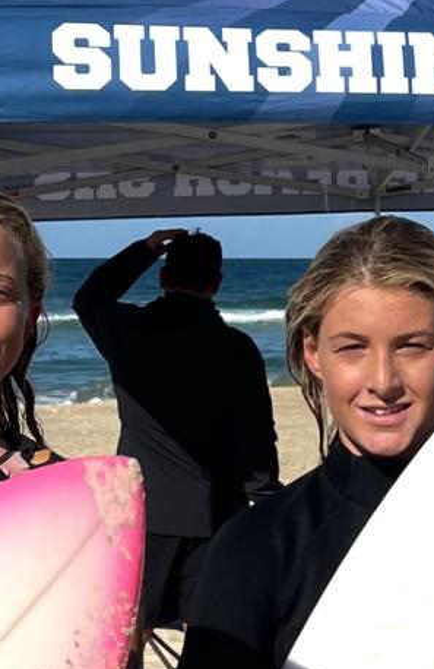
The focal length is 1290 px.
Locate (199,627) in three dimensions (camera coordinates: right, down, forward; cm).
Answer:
(-2, 33, 146)

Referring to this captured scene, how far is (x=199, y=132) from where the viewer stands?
3538mm

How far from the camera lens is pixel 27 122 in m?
2.75

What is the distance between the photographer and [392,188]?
5070 mm

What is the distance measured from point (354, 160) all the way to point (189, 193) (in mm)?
826

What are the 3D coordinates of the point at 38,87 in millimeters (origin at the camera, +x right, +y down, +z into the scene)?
(-373, -513, 2763)

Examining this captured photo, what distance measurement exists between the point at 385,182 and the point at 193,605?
11.2ft

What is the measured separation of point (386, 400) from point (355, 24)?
165 centimetres

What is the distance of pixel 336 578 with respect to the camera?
1575 mm

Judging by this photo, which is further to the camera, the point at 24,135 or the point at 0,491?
the point at 24,135

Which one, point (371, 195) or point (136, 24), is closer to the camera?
point (136, 24)

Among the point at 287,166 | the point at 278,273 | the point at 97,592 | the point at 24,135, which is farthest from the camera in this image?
the point at 278,273

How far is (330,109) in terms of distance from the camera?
295 centimetres

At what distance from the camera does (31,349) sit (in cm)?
175

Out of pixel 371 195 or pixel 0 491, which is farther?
pixel 371 195

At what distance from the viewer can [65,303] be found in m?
31.8

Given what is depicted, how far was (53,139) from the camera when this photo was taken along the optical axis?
382 cm

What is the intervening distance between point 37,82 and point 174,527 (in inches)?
67.0

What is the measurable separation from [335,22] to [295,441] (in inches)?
390

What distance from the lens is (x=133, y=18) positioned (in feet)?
9.46

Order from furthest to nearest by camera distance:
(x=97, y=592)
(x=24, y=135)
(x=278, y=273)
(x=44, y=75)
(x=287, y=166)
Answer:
(x=278, y=273)
(x=287, y=166)
(x=24, y=135)
(x=44, y=75)
(x=97, y=592)

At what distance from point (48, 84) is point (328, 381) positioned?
4.59ft

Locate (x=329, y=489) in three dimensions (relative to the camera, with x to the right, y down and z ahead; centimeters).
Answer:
(14, 20, 165)
